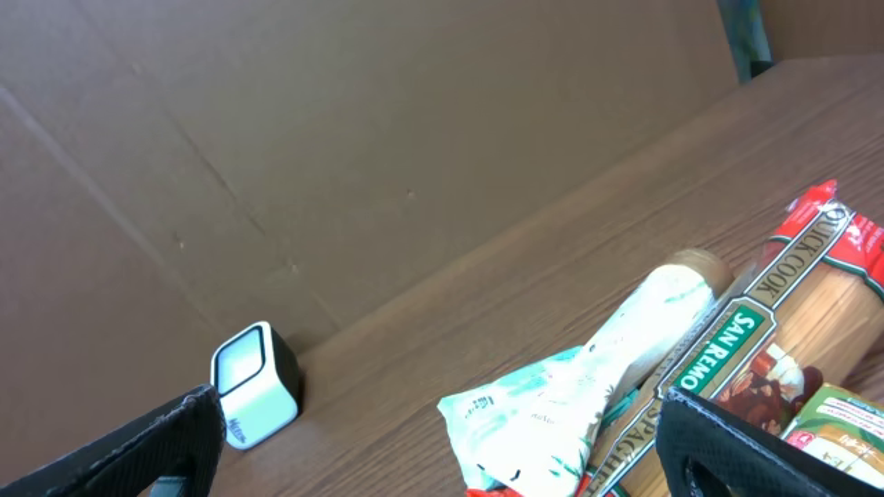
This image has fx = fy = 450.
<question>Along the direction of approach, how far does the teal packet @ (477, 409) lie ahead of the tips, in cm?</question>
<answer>Roughly 16.7 centimeters.</answer>
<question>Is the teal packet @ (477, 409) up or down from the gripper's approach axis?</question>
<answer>Shift down.</answer>
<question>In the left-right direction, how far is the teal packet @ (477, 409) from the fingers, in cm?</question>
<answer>About 2.7 centimeters right, I think.</answer>
